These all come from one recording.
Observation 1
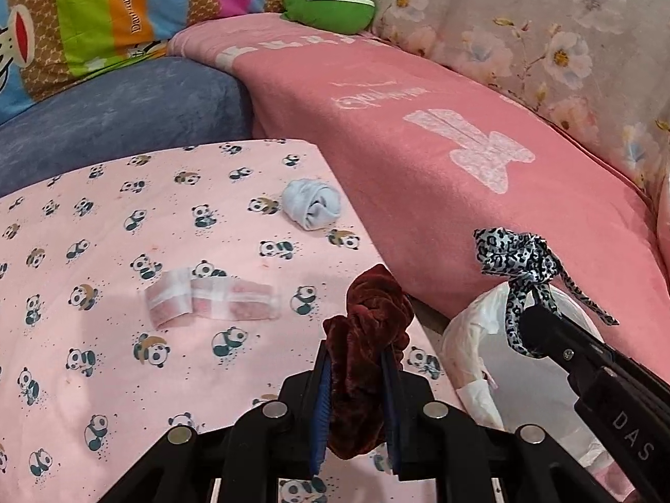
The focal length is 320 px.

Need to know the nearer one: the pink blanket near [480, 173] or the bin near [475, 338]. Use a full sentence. Depth-wise, of the pink blanket near [480, 173] and the bin near [475, 338], the nearer is the bin.
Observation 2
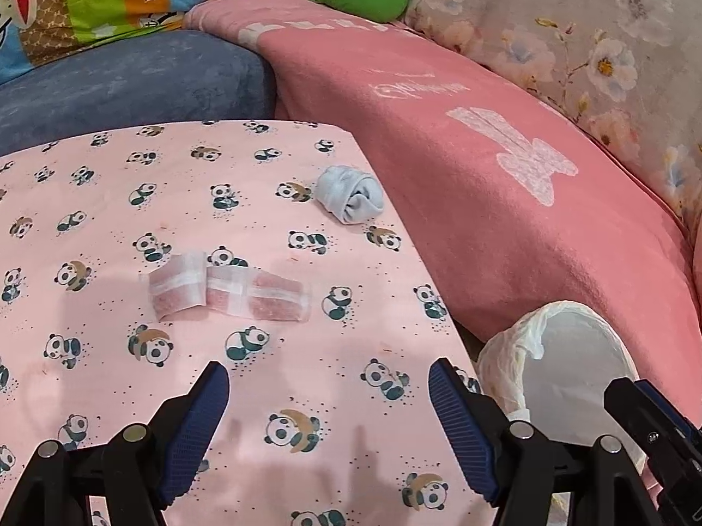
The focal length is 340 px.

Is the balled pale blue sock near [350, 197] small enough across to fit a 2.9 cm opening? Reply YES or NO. NO
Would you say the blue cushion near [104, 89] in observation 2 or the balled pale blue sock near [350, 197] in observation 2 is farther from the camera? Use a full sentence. In terms of distance to the camera, between the blue cushion near [104, 89] in observation 2 and the balled pale blue sock near [350, 197] in observation 2 the larger belongs to the blue cushion.
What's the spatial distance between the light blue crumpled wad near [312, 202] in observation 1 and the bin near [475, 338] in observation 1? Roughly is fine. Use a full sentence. distance from the light blue crumpled wad near [312, 202] in observation 1 to the bin near [475, 338] in observation 1 is roughly 21 cm
